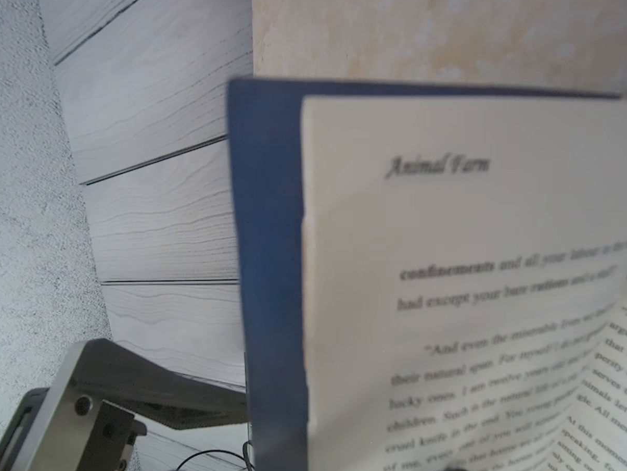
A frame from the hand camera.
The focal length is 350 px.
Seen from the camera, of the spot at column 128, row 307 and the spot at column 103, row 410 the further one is the spot at column 128, row 307.
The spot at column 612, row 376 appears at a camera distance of 12.6cm.
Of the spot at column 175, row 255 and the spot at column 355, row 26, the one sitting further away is the spot at column 175, row 255.
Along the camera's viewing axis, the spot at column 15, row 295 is 45.9cm out.
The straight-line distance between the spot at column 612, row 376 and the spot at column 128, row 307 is 55.7cm.
